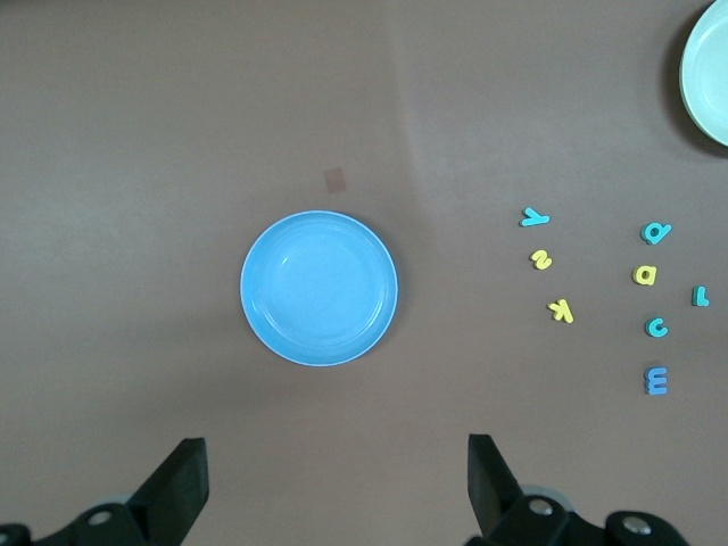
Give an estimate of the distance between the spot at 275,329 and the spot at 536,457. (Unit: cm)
The distance is about 39.5 centimetres.
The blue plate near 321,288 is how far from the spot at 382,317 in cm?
approx 8.8 centimetres
